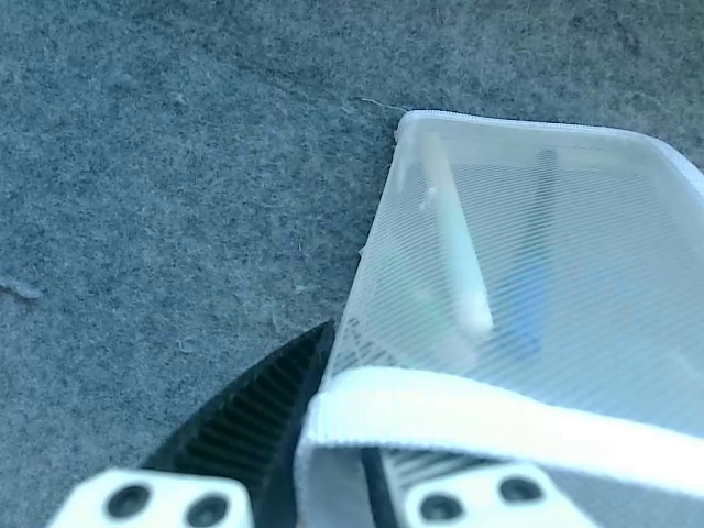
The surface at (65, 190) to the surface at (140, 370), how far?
Straight line: 0.104m.
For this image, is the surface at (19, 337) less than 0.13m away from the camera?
Nope.
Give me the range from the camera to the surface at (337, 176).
The surface at (337, 176) sits about 0.263m away.
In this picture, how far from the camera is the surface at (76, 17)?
I'd estimate 0.257m.
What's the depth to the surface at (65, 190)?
Its depth is about 0.268m.
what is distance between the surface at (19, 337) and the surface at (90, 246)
I'd say 0.066m.
